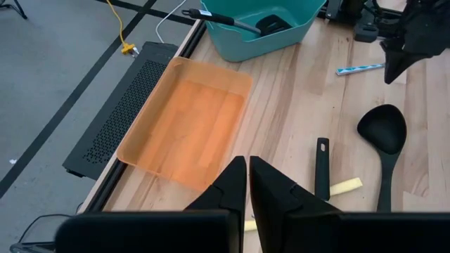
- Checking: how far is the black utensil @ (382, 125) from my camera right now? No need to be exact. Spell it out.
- Forty-five centimetres.
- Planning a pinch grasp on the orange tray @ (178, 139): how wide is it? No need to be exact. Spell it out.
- Twenty centimetres.
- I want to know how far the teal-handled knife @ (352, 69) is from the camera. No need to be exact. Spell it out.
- Fifty-six centimetres.
